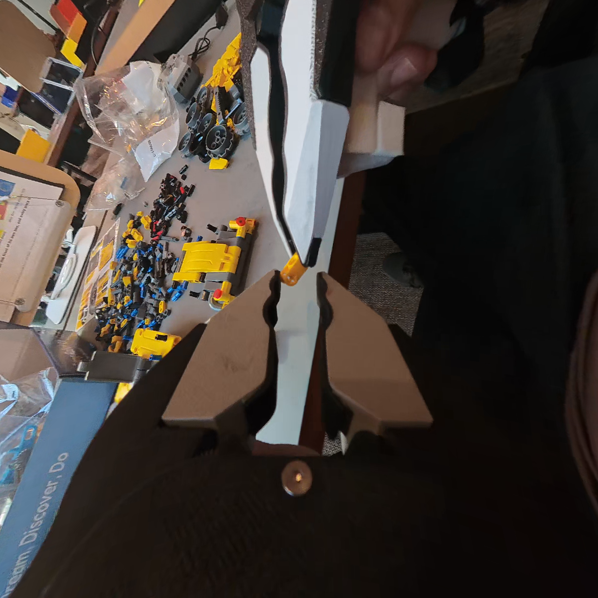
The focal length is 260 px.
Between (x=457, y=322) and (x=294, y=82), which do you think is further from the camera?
(x=457, y=322)

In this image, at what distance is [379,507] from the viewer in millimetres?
46

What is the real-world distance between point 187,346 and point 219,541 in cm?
5.5

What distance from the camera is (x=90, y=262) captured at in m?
0.530

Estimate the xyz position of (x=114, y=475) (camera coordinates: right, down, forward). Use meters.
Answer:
(-0.038, 0.037, 0.054)

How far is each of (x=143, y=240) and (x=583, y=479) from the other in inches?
19.78

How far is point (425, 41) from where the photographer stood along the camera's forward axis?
12.9 centimetres

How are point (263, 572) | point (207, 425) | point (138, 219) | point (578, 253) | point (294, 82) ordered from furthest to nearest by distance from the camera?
point (138, 219), point (578, 253), point (294, 82), point (207, 425), point (263, 572)

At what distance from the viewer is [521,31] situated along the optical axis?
31.87 inches

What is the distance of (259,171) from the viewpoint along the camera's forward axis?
0.257 metres

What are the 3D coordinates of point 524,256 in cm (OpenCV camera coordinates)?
(16.0, -3.0, 18.2)

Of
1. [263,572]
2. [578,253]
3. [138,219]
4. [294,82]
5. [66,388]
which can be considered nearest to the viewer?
[263,572]

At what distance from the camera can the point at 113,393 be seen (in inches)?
12.22

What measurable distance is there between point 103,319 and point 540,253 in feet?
1.655

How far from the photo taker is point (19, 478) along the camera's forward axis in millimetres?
296

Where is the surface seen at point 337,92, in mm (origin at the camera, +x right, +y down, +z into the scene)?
(13, -71, 88)

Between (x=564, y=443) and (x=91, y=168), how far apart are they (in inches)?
130.31

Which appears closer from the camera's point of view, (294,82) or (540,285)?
(294,82)

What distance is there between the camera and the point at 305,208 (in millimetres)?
111

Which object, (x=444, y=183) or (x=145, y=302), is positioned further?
(x=145, y=302)

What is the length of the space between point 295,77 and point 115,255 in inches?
18.60

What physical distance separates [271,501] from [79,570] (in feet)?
0.098

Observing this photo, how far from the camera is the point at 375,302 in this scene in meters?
0.870
